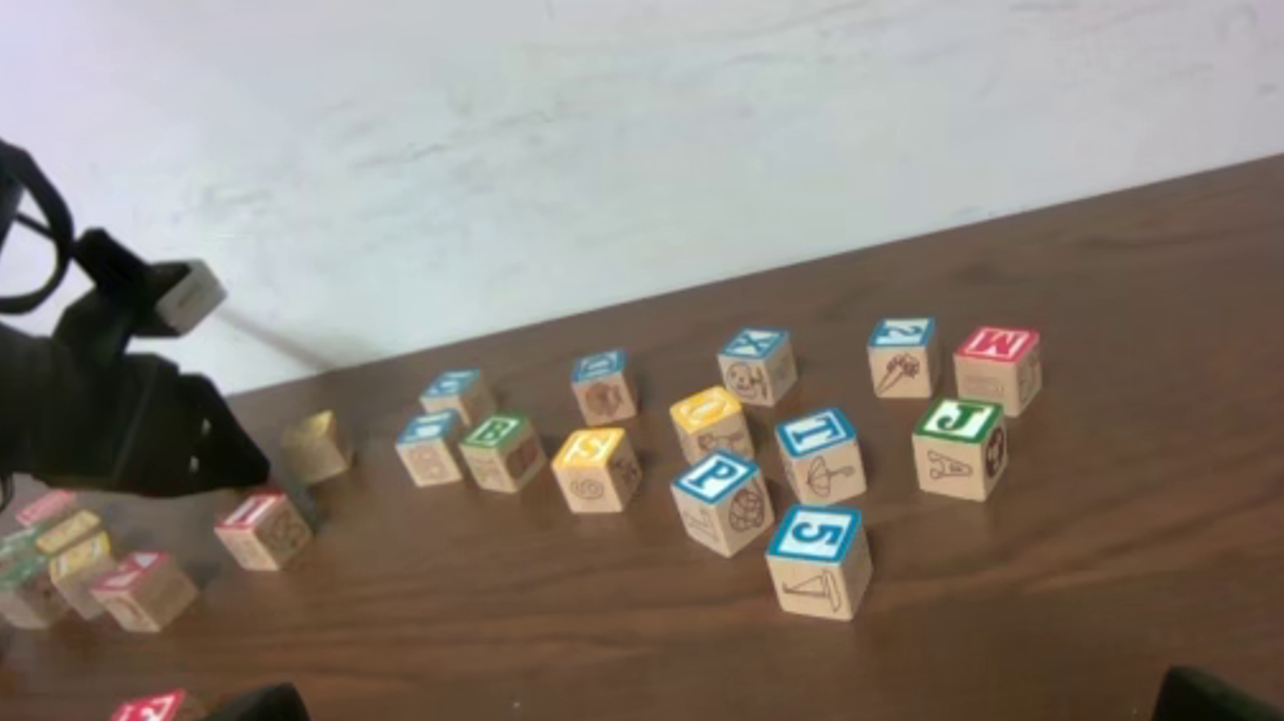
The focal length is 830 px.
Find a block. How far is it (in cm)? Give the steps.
Pixel: (997, 357)
Opposite edges: (956, 371), (1040, 371)
Size in the image = 1040 - 956 = 84 px
Physical size ≈ 3.8 cm
Distance from the camera = focal length * physical size / size in the image = 830 * 3.8 / 84 = 37.5 cm
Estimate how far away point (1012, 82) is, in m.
0.53
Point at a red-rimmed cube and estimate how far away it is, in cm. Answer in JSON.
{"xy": [149, 717], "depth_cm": 32.2}
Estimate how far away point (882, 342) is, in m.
0.42
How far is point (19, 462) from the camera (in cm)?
37.0
